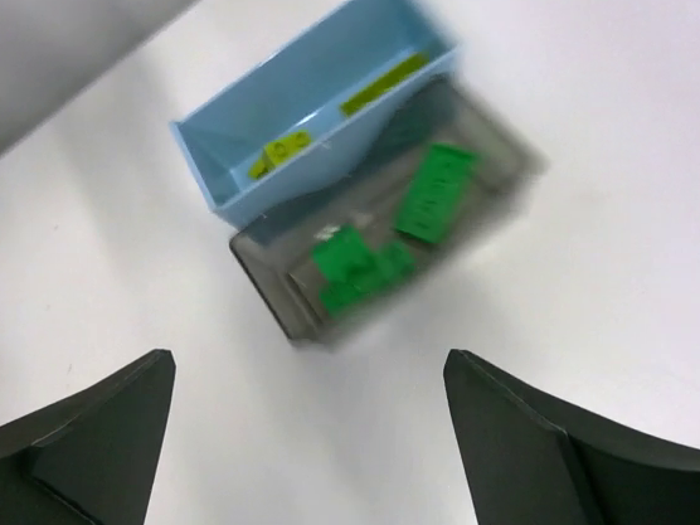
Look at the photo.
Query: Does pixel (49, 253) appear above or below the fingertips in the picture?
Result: Above.
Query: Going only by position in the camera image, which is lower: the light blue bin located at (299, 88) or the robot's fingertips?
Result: The robot's fingertips.
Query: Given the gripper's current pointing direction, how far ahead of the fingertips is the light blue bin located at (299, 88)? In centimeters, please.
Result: 23.6 centimeters.
